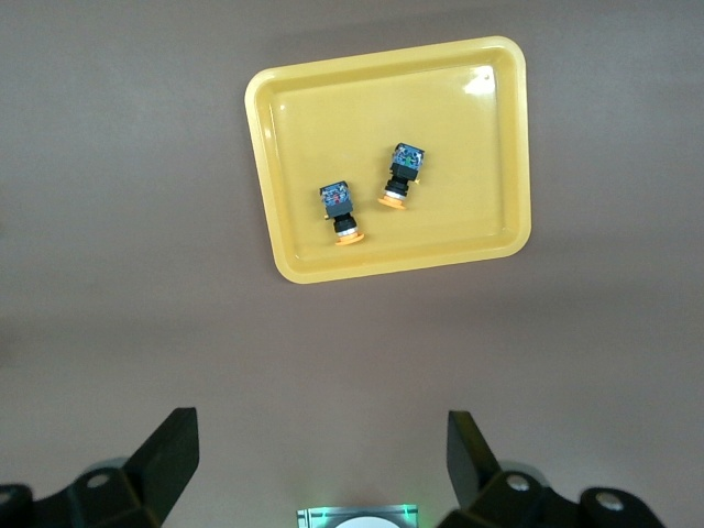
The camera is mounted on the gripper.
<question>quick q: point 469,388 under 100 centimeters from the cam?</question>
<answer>Yes</answer>
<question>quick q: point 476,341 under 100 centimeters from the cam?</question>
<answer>Yes</answer>
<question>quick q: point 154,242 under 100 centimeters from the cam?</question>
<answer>Yes</answer>
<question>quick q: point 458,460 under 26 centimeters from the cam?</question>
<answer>Yes</answer>
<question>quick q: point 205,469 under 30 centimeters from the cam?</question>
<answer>No</answer>
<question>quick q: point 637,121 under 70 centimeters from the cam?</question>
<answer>Yes</answer>
